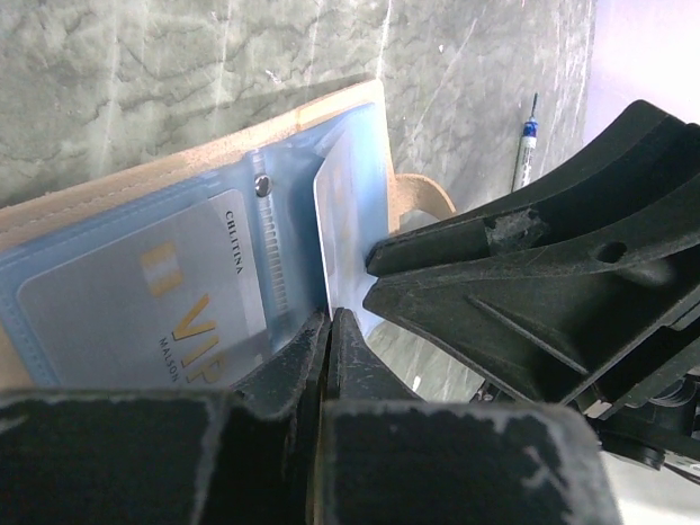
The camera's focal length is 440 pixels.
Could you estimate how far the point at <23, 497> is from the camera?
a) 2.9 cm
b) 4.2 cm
a
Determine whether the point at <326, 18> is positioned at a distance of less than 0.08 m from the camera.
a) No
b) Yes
a
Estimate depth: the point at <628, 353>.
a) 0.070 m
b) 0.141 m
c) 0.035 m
b
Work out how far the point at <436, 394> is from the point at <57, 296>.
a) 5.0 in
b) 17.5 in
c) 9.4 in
c
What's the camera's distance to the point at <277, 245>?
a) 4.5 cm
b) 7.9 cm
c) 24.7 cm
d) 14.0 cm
d
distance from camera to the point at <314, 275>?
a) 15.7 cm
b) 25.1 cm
a
